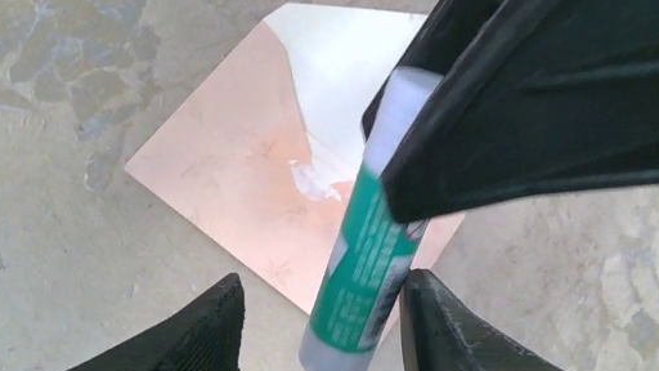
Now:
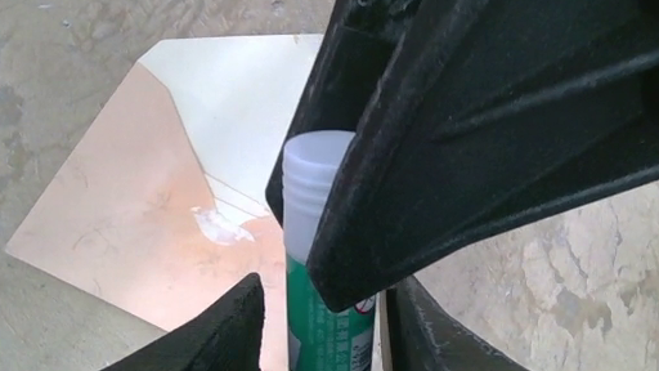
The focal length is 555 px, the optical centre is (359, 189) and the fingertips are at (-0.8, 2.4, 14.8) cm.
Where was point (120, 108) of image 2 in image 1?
[240, 60]
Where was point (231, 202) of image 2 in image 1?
[325, 162]
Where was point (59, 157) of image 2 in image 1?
[182, 95]
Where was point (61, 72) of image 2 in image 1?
[195, 20]
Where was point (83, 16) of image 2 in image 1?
out of view
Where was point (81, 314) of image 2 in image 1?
[177, 238]
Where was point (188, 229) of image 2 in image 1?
[283, 179]
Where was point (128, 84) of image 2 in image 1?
[251, 39]
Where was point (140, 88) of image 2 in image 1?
[261, 44]
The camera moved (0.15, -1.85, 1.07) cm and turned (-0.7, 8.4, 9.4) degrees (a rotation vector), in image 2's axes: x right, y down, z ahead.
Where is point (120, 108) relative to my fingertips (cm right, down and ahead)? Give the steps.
Match in image 1: (240, 60)
Lens distortion: small
With the camera's turn undone = (240, 60) rotated by (0.7, -8.4, -9.4) degrees = (130, 76)
Parallax in y = 76 − 108 = -32 px
Pixels from centre = 76 − 189 = -113 px
Depth = (focal length × move down − pixels from centre × move ahead) / parallax = (555 × (-1.85) − (-113) × 1.07) / (-32) = (-1026.75 − (-120.91)) / (-32) = -905.84 / (-32) = 28.3 cm
Right of the camera ≈ -12.4 cm
Down from the camera ≈ -4.1 cm
From the fingertips = (right, down, depth) − fingertips = (-12.4, -4.1, 28.3) − (-0.8, 2.4, 14.8) = (-11.6, -6.5, 13.5) cm
If I closed now, would that point be between the fingertips? no
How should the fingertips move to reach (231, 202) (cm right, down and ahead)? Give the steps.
Match in image 1: (325, 162)
Lens distortion: small
With the camera's turn undone = (325, 162) rotated by (0.7, -8.4, -9.4) degrees = (238, 167)
Parallax in y = 167 − 202 = -35 px
Pixels from centre = 167 − 189 = -22 px
Depth = (focal length × move down − pixels from centre × move ahead) / parallax = (555 × (-1.85) − (-22) × 1.07) / (-35) = (-1026.75 − (-23.54)) / (-35) = -1003.21 / (-35) = 28.7 cm
Right of the camera = (x − centre x) × depth / focal length = (231 − 359) × 28.7 / 555 = -6.6 cm
Down from the camera = (y − centre y) × depth / focal length = (202 − 189) × 28.7 / 555 = 0.7 cm
From the fingertips = (right, down, depth) − fingertips = (-6.6, 0.7, 28.7) − (-0.8, 2.4, 14.8) = (-5.8, -1.7, 13.9) cm
If I closed now, would that point be between the fingertips? no
